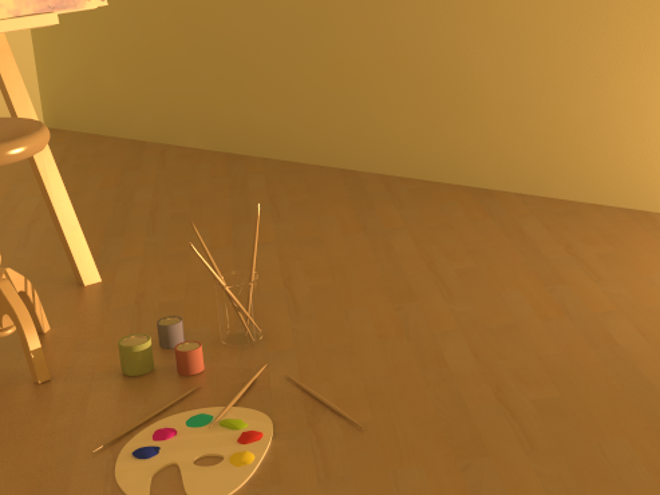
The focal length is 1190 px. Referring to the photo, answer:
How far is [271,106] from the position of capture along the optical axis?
4.38m

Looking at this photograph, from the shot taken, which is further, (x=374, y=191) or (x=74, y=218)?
(x=374, y=191)

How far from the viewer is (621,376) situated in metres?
2.50

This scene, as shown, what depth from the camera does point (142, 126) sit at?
488 centimetres

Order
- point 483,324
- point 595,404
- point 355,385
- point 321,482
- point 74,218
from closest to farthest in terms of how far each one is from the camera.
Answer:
point 321,482 → point 595,404 → point 355,385 → point 483,324 → point 74,218

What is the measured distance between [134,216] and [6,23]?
3.20 ft

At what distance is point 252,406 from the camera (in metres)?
2.52

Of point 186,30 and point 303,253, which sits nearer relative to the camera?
point 303,253

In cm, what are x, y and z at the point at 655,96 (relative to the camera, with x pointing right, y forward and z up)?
(95, 338, 44)

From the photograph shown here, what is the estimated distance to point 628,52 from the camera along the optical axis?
340 cm

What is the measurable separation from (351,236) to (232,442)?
1249 mm

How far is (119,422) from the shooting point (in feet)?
8.23

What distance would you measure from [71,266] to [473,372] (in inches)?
50.5

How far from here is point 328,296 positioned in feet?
10.1

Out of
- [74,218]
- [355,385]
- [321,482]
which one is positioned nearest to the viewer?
[321,482]

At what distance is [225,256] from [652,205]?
4.17 feet

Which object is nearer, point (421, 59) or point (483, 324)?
point (483, 324)

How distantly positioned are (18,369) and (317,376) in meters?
0.71

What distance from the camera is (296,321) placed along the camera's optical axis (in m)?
2.93

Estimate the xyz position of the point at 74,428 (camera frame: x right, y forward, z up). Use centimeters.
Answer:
(-52, 250, -37)

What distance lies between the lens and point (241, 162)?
4442 millimetres

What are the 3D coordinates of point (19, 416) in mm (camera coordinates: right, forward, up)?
(-651, 2573, -353)

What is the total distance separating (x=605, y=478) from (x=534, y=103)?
69.1 inches
